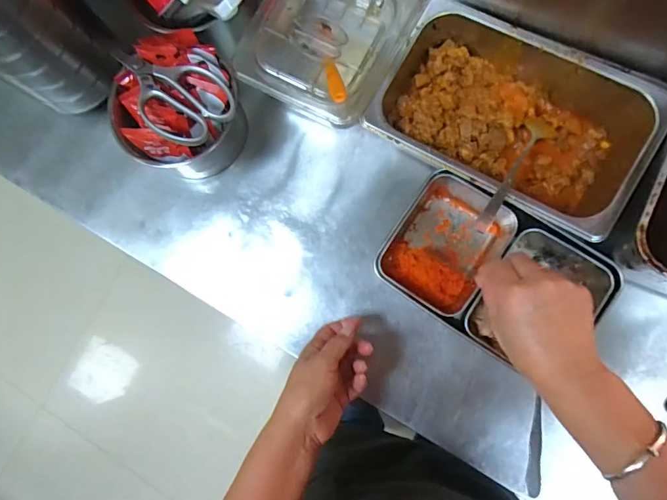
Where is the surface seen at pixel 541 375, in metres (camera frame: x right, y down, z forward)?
(0.161, 0.098, 0.361)

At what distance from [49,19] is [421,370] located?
57.3 cm

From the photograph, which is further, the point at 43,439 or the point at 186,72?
the point at 43,439

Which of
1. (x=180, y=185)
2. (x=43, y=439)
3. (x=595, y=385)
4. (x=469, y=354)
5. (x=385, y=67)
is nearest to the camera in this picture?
(x=595, y=385)

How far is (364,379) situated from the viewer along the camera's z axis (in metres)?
0.44

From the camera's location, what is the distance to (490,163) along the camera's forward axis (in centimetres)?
51.0

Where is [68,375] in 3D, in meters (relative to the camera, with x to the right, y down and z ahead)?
(-0.871, 0.414, 1.404)

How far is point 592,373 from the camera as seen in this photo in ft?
1.15

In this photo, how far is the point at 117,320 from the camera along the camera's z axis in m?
1.43

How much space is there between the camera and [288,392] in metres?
0.41

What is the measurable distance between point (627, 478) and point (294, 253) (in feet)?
1.23

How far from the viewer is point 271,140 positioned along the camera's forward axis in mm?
589

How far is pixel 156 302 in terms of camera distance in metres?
1.48

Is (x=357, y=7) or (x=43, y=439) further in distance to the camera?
(x=43, y=439)

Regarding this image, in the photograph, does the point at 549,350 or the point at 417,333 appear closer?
the point at 549,350

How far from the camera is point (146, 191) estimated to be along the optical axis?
0.59 metres

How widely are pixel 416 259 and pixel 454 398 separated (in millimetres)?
166

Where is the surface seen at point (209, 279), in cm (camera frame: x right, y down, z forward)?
(-15.7, 3.8, 55.0)

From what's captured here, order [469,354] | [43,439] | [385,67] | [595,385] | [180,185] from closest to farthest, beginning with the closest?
[595,385] < [385,67] < [469,354] < [180,185] < [43,439]

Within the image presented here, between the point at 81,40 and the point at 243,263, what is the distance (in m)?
0.33

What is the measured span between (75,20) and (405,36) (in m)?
0.38

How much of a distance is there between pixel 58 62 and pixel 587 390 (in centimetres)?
63.2

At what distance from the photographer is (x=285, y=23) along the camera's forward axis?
0.49 m
